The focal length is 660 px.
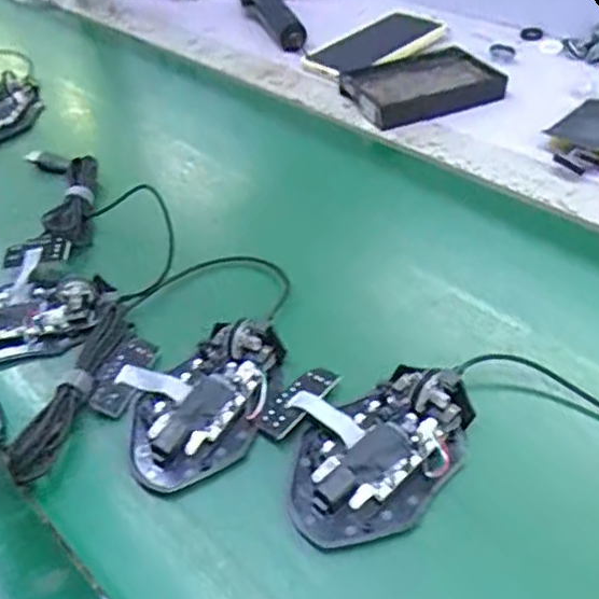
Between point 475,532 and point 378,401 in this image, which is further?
point 378,401

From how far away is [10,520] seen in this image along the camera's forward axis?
1.114ft

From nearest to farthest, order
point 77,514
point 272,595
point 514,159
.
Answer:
point 272,595, point 77,514, point 514,159

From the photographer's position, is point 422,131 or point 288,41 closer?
point 422,131

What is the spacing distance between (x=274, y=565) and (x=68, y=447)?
0.441 feet

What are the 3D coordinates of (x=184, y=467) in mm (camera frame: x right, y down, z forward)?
(-61, 89, 354)

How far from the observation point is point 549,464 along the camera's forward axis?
0.342 m

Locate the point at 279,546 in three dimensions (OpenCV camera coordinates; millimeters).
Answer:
(-10, 119, 319)

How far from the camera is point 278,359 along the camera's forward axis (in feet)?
1.304

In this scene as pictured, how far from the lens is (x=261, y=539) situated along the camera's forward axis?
1.061 ft

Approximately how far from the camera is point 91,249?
49.4 centimetres

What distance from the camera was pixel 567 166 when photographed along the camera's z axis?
1.718 ft

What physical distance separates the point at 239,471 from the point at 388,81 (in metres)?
0.429

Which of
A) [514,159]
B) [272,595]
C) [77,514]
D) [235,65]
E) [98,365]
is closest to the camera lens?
[272,595]

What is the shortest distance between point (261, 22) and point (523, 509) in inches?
25.79

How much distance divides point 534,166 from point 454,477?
0.306 meters

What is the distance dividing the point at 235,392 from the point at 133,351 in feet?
0.242

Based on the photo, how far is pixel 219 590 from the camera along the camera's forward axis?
31.0 centimetres

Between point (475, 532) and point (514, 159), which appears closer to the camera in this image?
point (475, 532)

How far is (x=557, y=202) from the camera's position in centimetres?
50.6

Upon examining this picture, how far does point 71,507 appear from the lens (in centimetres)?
34.4

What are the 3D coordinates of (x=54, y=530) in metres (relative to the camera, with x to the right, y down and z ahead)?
(-0.124, 0.117, 0.336)

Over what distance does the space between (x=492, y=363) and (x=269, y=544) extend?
16.2 centimetres
